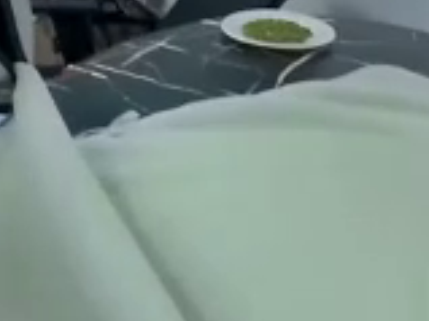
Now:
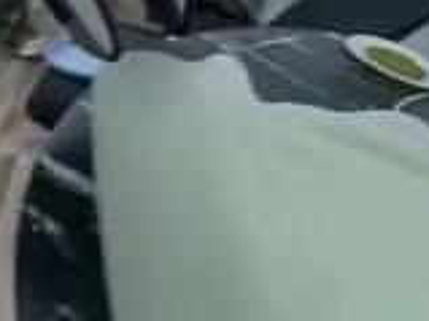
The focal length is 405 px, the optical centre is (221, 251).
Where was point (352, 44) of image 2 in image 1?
[228, 26]
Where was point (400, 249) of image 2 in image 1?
[291, 238]
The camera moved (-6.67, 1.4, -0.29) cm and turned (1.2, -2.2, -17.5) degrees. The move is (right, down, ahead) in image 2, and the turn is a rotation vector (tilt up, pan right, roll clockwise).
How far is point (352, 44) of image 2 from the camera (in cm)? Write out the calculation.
In image 1: (228, 26)
Lens distortion: too large to triangulate
Depth ~ 52.3 cm
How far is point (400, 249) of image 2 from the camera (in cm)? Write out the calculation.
In image 1: (291, 238)
Lens distortion: too large to triangulate
Depth ~ 26.4 cm
